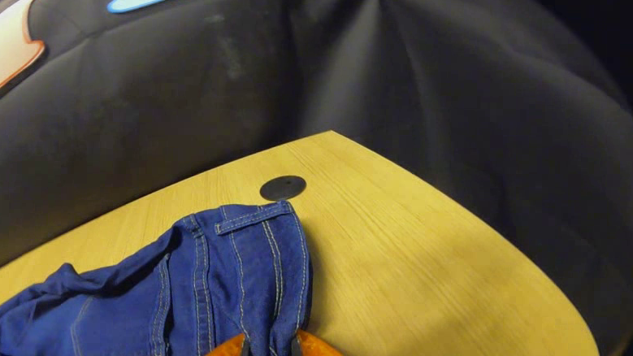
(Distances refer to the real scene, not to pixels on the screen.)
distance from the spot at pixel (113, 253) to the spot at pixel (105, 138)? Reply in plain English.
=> I'd say 21.3 cm.
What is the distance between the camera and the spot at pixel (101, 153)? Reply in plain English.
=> It's 30.8 cm away.
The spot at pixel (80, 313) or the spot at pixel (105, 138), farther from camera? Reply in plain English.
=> The spot at pixel (105, 138) lies farther out.
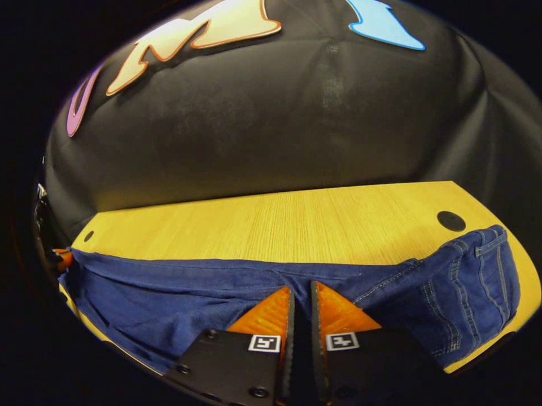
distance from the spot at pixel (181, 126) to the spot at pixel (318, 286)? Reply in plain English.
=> I'd say 34.2 cm.
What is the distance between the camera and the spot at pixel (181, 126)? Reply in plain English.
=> It's 27.1 cm away.
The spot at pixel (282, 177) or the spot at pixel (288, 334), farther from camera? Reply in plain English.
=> The spot at pixel (282, 177) lies farther out.
